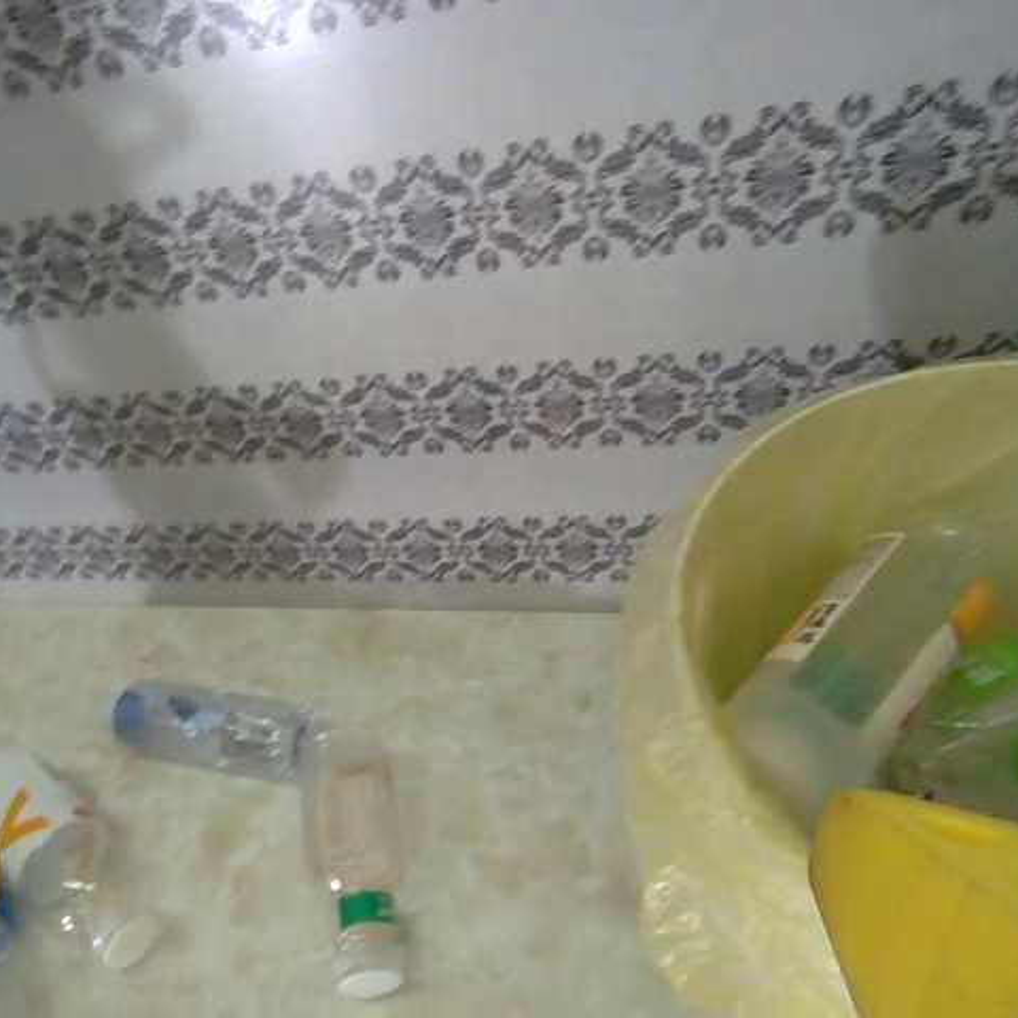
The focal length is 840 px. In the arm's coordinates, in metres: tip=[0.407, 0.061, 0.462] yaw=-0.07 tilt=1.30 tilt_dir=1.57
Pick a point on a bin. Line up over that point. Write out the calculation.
Bin: pixel (961, 440)
Going straight down, the gripper lands: below the image
Gap right in the image ≈ 0.206 m
Gap up in the image ≈ 0.241 m
Image right, in the arm's axes = (cos(yaw), sin(yaw)) = (cos(-0.07), sin(-0.07)) = (0.998, -0.070)
Image up, in the arm's axes = (-sin(yaw), cos(yaw)) = (0.070, 0.998)
Move = gap right * image right + gap up * image up = 0.206 * (0.998, -0.070) + 0.241 * (0.070, 0.998) = (0.222, 0.226) m
Target = tip + move = (0.407, 0.061) + (0.222, 0.226) = (0.629, 0.287) m
Distance to move = sqrt(0.222^2 + 0.226^2) = 0.317 m
Lined up already (within 0.02 m)? 0.317 >= 0.02, so no
